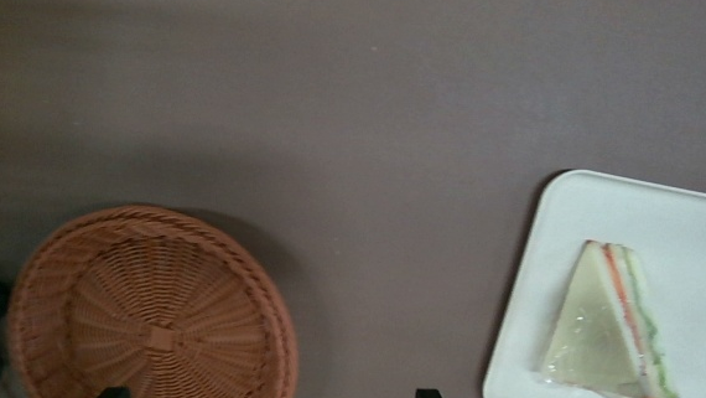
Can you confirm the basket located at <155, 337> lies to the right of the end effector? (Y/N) N
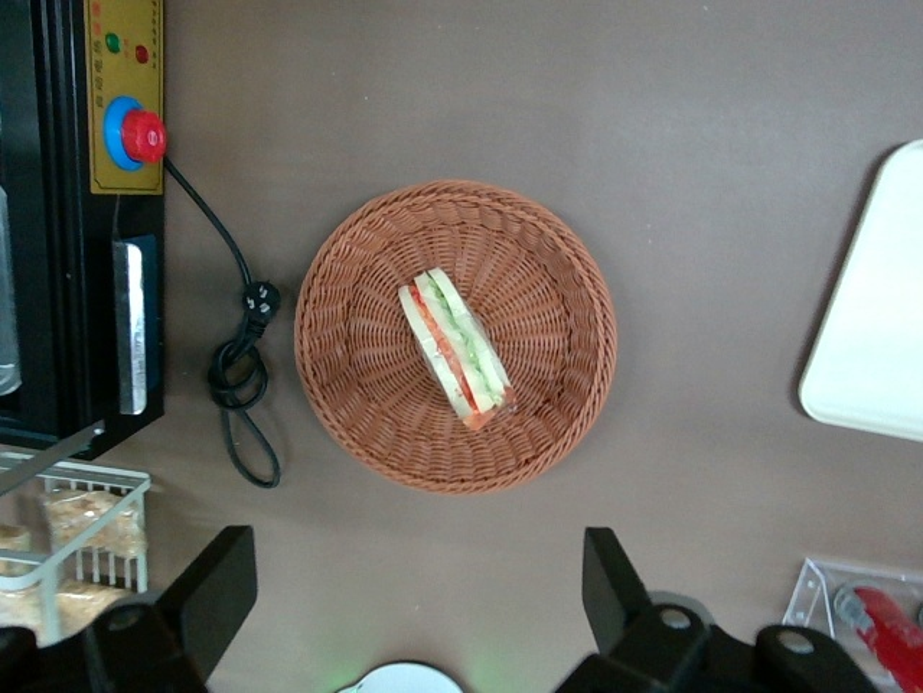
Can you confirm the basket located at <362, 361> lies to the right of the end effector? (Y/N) N
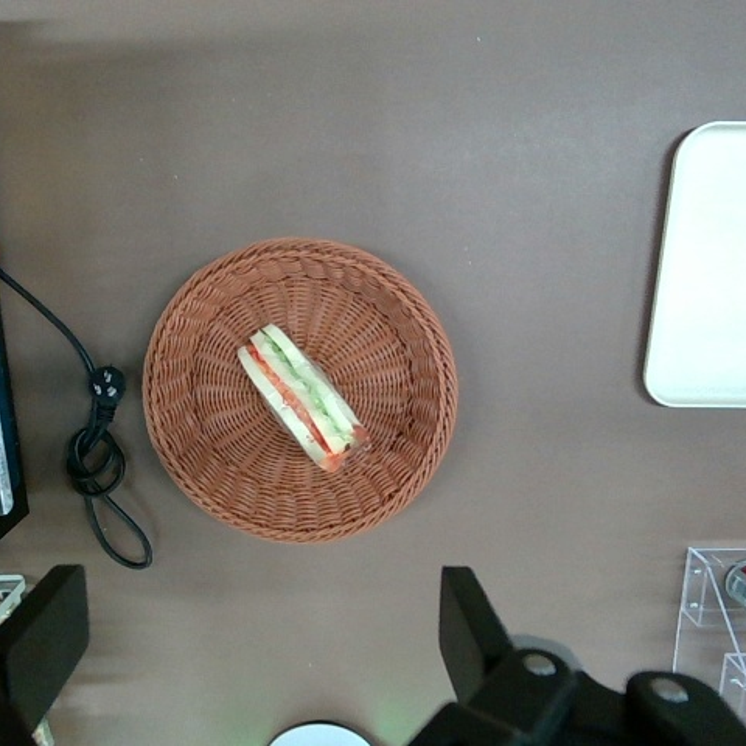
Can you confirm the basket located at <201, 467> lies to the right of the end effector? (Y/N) N
